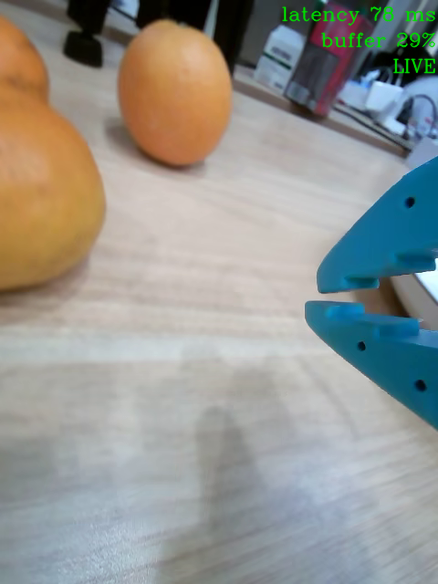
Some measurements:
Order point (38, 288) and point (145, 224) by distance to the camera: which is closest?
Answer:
point (38, 288)
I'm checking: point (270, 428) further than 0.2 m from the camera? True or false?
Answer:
False.
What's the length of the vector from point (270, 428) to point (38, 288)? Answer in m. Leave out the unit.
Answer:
0.119
